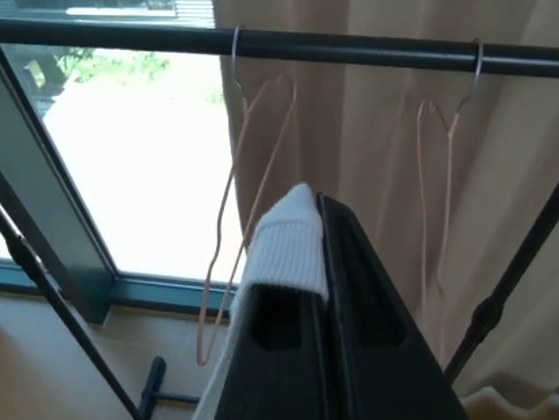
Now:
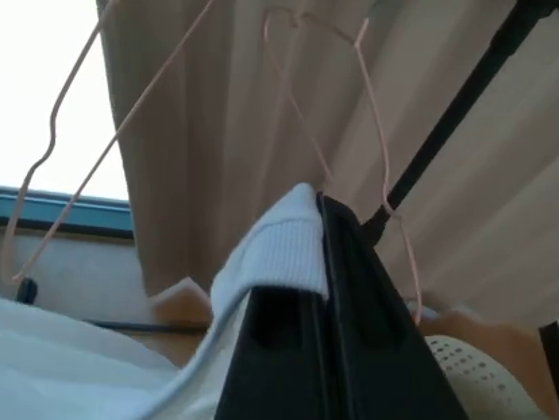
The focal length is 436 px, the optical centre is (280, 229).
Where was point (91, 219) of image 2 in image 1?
[220, 303]
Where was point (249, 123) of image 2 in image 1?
[359, 210]
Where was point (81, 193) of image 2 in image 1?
[211, 279]
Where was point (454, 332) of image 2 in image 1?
out of view
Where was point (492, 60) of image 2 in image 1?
out of view
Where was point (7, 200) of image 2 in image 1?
[146, 285]
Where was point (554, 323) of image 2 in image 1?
out of view
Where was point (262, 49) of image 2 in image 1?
[368, 144]
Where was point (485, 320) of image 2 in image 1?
out of view
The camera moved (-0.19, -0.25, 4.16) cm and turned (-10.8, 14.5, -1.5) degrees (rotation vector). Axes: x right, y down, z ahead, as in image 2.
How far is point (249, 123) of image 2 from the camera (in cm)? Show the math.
In image 1: (359, 210)
Lens distortion: small
Without the rotation = (359, 210) rotated by (10.8, -14.5, 1.5) degrees = (250, 127)
Parallax in y = 127 − 123 = 4 px, too small to triangulate
Estimated depth ≈ 72.0 cm
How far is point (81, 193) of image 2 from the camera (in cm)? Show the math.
In image 1: (211, 279)
Lens distortion: small
Without the rotation = (211, 279) rotated by (10.8, -14.5, 1.5) degrees = (90, 193)
Parallax in x = 90 − 81 = 9 px, too small to triangulate
Estimated depth ≈ 134.9 cm
